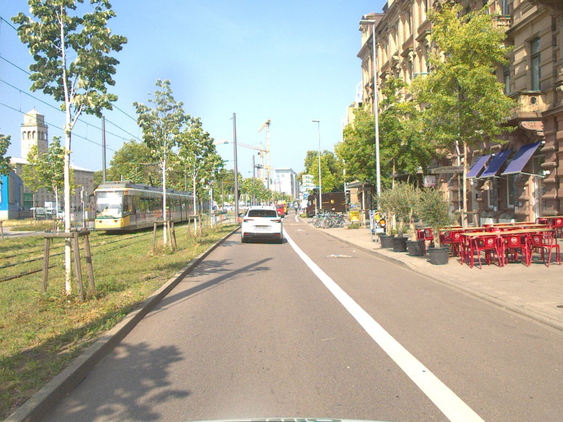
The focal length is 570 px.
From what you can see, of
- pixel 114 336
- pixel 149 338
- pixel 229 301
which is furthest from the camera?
pixel 229 301

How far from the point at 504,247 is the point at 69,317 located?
10052mm

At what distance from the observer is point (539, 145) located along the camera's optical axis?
23.1 m

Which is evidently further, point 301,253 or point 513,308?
point 301,253

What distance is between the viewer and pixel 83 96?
8.39 metres

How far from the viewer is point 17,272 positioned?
47.8 ft

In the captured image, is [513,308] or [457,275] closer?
[513,308]

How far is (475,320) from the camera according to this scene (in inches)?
314

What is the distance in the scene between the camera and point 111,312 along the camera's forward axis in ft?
24.7

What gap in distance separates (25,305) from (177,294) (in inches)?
98.5

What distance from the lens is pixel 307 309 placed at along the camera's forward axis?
8724 mm

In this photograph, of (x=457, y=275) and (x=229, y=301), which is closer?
(x=229, y=301)

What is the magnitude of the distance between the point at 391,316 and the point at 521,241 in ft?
22.5

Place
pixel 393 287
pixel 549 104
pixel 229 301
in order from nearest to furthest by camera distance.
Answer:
1. pixel 229 301
2. pixel 393 287
3. pixel 549 104

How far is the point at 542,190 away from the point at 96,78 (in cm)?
2058

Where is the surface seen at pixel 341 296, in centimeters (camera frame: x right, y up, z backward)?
(104, -143, -994)

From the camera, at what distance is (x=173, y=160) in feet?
62.4

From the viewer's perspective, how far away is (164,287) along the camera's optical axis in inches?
398

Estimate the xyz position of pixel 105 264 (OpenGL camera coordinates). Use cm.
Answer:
(-511, -150, -1637)

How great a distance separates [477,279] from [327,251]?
354 inches

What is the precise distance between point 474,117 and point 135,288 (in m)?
12.8

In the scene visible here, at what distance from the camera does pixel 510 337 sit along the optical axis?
6914 mm

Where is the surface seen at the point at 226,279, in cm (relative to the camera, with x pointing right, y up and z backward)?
(-120, -141, -1237)
